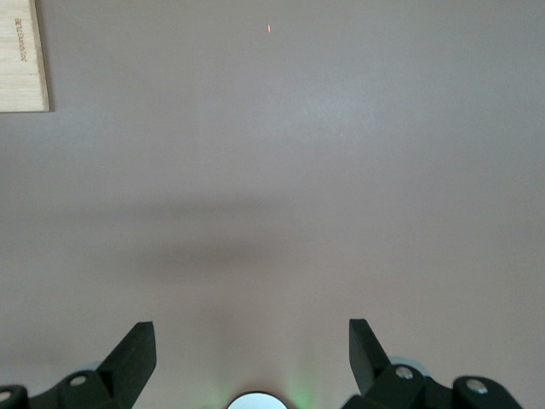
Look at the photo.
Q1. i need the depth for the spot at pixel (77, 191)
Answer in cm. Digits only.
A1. 63.7

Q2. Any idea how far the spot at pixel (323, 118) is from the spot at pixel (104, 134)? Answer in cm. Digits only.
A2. 41.2

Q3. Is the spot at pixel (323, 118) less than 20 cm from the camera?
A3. no

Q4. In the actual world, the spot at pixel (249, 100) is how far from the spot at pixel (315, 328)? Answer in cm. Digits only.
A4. 47.3

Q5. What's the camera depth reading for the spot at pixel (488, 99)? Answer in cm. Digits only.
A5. 59.7

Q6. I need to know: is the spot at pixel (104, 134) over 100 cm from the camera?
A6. no

